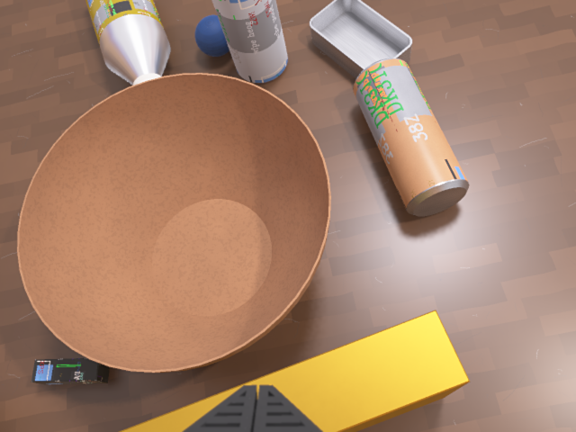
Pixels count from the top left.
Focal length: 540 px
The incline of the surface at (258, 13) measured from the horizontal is 90°.
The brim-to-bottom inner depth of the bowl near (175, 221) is 10.7 cm.
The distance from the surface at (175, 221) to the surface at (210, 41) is 18.2 cm.
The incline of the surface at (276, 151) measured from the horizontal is 61°.
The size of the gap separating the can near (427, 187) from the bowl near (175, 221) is 7.6 cm.
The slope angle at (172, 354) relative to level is 61°.
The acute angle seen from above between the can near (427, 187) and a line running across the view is 73°.
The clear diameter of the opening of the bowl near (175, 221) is 21.9 cm.
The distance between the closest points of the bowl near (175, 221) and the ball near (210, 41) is 11.6 cm.
